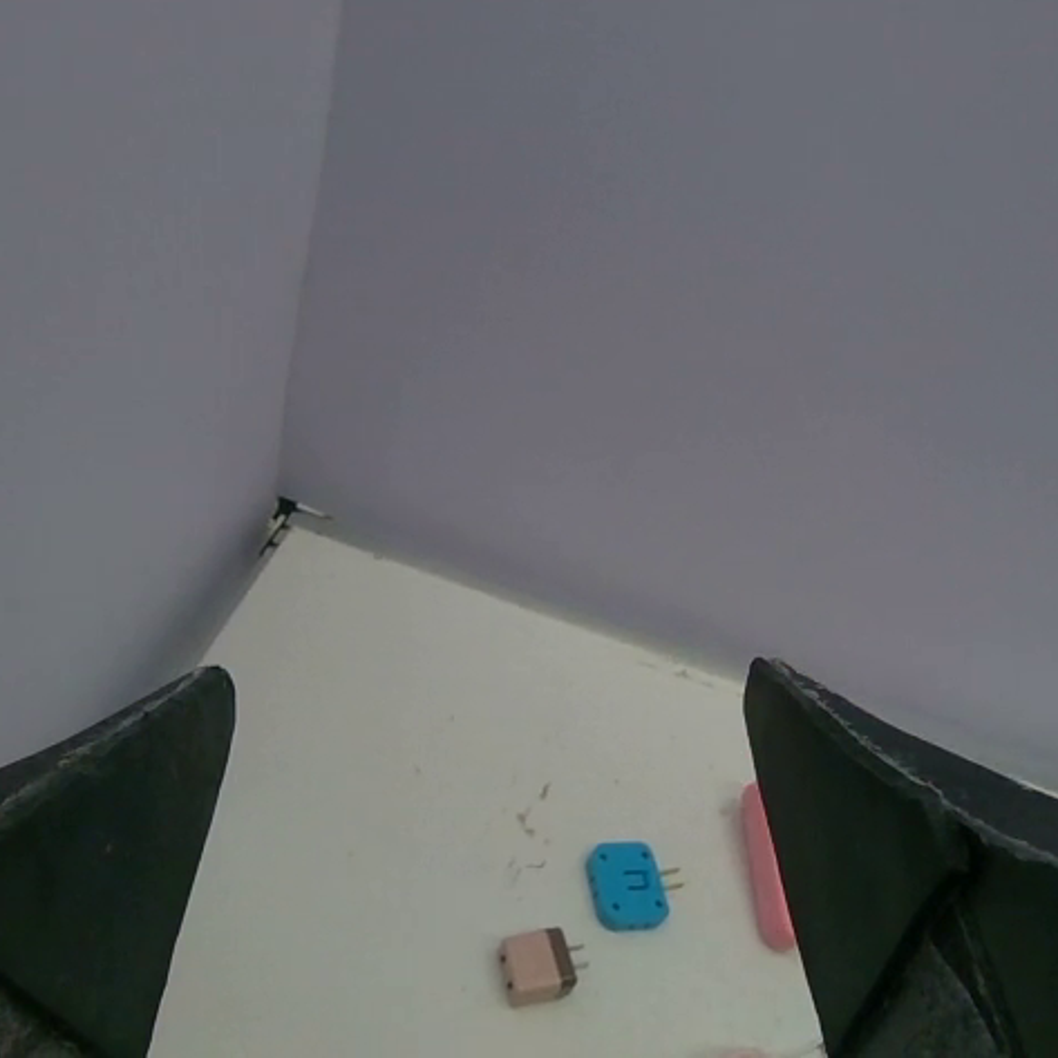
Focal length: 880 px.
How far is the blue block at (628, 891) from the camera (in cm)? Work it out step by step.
Real size ≈ 6.6 cm
Endpoints: (617, 842), (637, 930)
Apparent size = sqrt((637 - 617)^2 + (930 - 842)^2) = 90 px
Depth = focal length * real size / apparent size = 880 * 6.6 / 90 = 64.5 cm
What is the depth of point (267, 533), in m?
0.896
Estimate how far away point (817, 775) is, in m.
0.113
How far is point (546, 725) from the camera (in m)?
0.776
